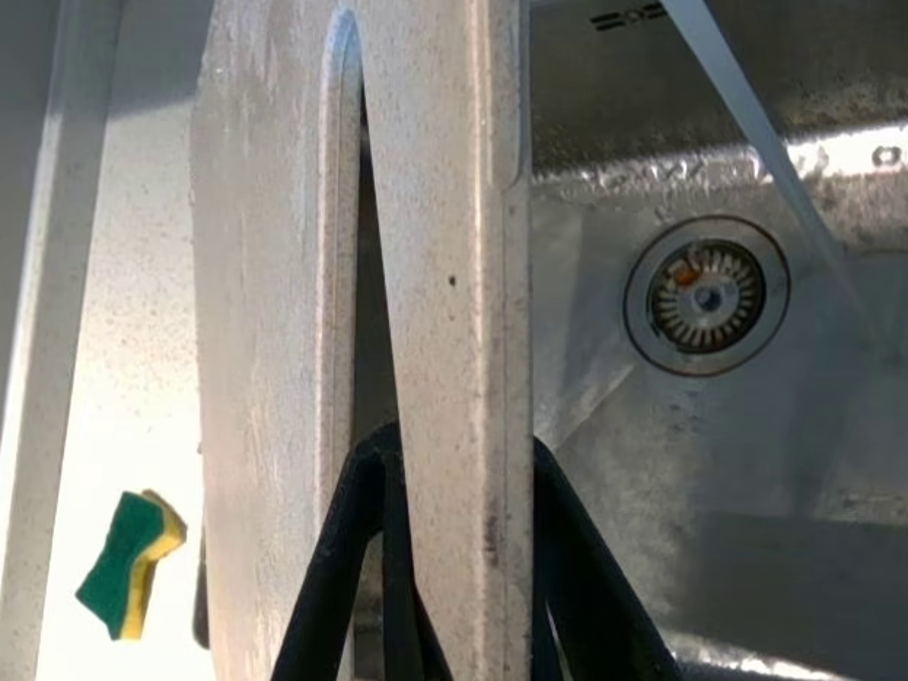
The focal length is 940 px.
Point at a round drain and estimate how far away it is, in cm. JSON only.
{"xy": [706, 290], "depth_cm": 68.7}
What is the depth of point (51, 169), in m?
0.749
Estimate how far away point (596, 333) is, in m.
0.736
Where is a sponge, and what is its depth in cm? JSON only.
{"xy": [149, 528], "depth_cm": 65.9}
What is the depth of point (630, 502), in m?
0.703
